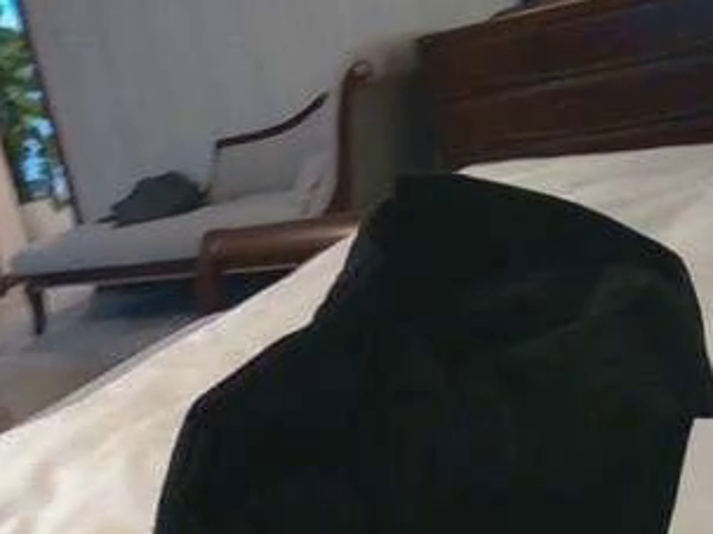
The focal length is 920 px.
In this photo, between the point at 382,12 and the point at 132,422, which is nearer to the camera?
the point at 132,422

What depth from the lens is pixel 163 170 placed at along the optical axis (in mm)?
4240

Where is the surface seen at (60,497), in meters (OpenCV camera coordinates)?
(-0.201, 0.156, 0.598)

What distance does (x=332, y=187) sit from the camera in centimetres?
308.7

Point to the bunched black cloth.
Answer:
(450, 412)

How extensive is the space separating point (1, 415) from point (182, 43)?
185.5 centimetres

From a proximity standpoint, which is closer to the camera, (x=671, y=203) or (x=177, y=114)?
(x=671, y=203)

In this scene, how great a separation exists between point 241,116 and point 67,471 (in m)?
3.459

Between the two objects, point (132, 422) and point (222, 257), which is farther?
point (222, 257)

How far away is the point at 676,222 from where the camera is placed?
98.4cm

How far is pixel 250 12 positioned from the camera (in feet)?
12.605

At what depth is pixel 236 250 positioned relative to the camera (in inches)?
72.40

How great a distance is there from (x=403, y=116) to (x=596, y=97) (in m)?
0.647

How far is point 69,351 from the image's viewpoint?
355.6 centimetres

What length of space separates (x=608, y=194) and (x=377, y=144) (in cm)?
199.9

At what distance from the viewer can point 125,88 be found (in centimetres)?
421.4

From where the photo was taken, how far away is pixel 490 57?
9.858 ft

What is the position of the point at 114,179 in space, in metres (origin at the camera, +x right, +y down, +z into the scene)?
(-1.165, -0.414, 4.390)
